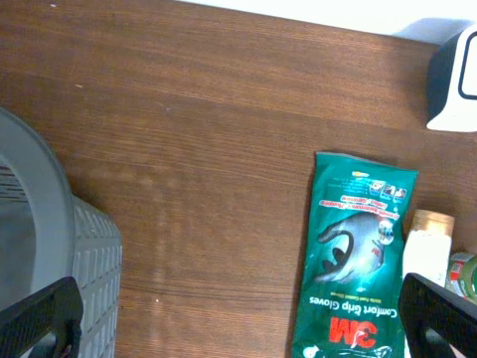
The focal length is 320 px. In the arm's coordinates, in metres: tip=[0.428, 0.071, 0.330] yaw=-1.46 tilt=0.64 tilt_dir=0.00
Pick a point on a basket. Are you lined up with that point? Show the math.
Basket: at (15, 235)
Going straight down, the gripper lands at: (219, 250)
Gap right in the image ≈ -0.255 m
Gap up in the image ≈ 0.016 m
Image right, in the arm's axes = (cos(yaw), sin(yaw)) = (cos(-1.46), sin(-1.46)) = (0.111, -0.994)
Image up, in the arm's axes = (-sin(yaw), cos(yaw)) = (0.994, 0.111)
Move = gap right × image right + gap up × image up = -0.255 × (0.111, -0.994) + 0.016 × (0.994, 0.111) = (-0.012, 0.255) m
Goal = tip + move = (0.428, 0.071) + (-0.012, 0.255) = (0.416, 0.326) m
Length of the move = √((-0.012)² + 0.255²) = 0.255 m
Lined up (within 0.02 m)? 0.255 ≥ 0.02, so no
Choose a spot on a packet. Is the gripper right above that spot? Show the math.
Packet: at (348, 326)
Going straight down, the gripper lands at: (219, 250)
Gap right in the image ≈ 0.163 m
Gap up in the image ≈ -0.091 m
Image right, in the arm's axes = (cos(yaw), sin(yaw)) = (cos(-1.46), sin(-1.46)) = (0.111, -0.994)
Image up, in the arm's axes = (-sin(yaw), cos(yaw)) = (0.994, 0.111)
Move = gap right × image right + gap up × image up = 0.163 × (0.111, -0.994) + (-0.091) × (0.994, 0.111) = (-0.072, -0.172) m
Goal = tip + move = (0.428, 0.071) + (-0.072, -0.172) = (0.356, -0.101) m
Length of the move = √((-0.072)² + (-0.172)²) = 0.186 m
Lined up (within 0.02 m)? 0.186 ≥ 0.02, so no
